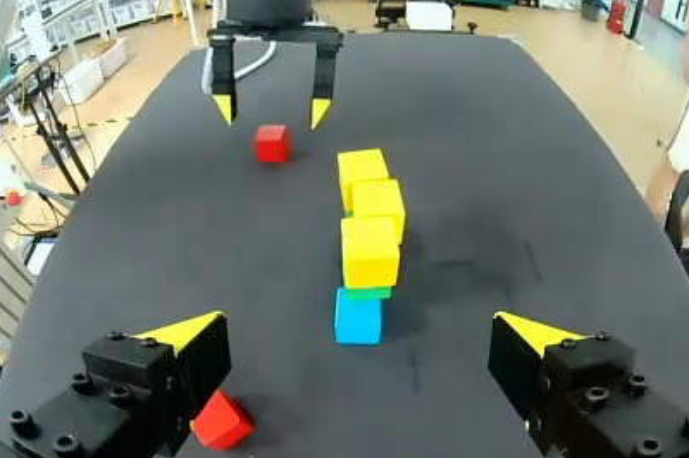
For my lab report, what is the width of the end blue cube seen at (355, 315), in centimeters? 3.0 cm
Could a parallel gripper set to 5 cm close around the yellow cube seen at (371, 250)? Yes
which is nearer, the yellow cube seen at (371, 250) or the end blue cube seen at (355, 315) The yellow cube
